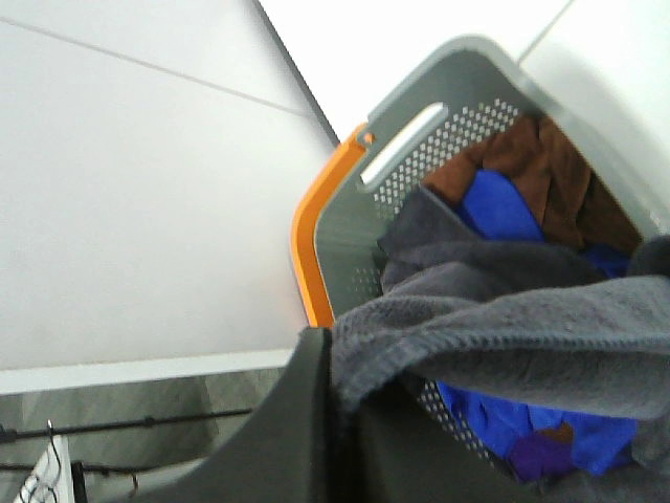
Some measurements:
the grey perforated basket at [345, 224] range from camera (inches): 21.3
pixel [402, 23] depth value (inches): 25.0
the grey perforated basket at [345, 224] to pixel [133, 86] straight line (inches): 12.6
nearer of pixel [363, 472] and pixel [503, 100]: pixel [363, 472]
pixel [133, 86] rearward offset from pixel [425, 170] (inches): 4.1
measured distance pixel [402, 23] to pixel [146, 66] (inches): 13.0
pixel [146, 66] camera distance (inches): 26.4
